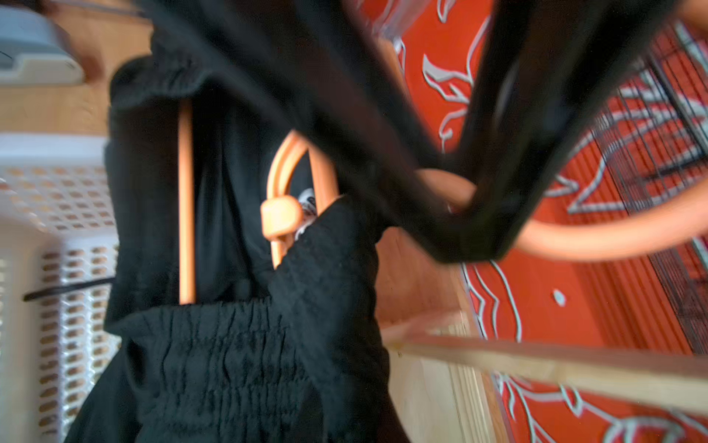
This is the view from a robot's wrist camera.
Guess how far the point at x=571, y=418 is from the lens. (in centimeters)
Approximately 38.5 cm.
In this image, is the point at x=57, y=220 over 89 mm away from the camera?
Yes
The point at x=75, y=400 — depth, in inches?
I'd say 8.1 in.
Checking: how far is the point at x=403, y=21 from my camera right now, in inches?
About 23.6 in from the camera.
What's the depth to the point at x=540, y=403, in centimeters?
About 41.8 cm.
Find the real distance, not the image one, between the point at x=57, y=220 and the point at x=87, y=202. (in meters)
The distance is about 0.034 m.
